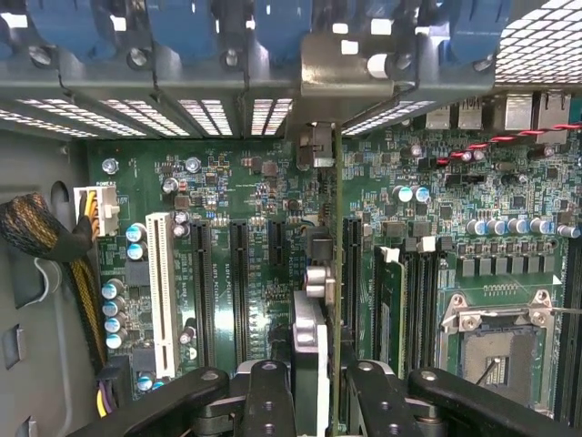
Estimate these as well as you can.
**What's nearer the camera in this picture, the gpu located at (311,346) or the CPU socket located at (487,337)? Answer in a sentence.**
Of the two, the gpu located at (311,346) and the CPU socket located at (487,337), the one nearest the camera is the gpu.

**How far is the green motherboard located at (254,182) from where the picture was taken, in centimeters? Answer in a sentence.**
The green motherboard located at (254,182) sits 19.2 centimeters from the camera.

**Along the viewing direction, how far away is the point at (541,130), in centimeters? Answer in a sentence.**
Relative to the camera, the point at (541,130) sits at a depth of 15.5 centimeters.

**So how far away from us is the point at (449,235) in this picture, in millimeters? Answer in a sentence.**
Measured from the camera, the point at (449,235) is 208 millimeters away.

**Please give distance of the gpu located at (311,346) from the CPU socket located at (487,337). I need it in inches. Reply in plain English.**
Straight-line distance, the gpu located at (311,346) to the CPU socket located at (487,337): 6.1 inches.

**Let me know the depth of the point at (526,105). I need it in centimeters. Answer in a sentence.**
The distance from the camera to the point at (526,105) is 17.4 centimeters.

